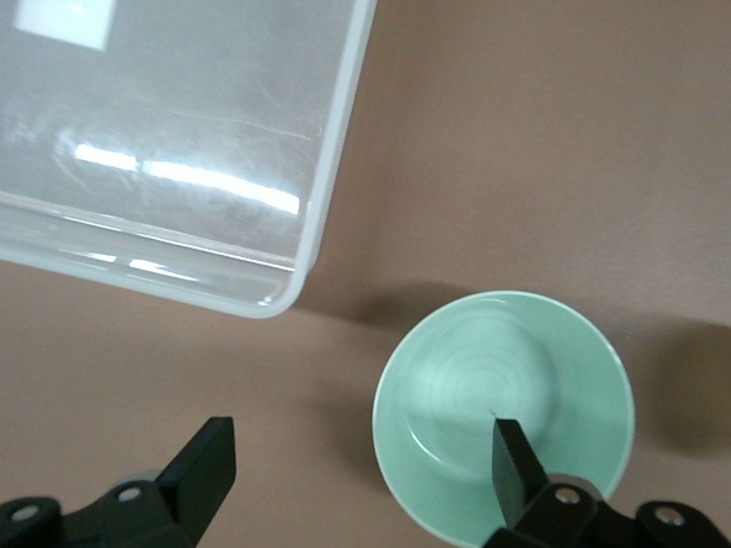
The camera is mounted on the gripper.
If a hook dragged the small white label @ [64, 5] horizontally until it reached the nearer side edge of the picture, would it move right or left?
left
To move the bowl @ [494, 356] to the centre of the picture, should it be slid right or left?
left
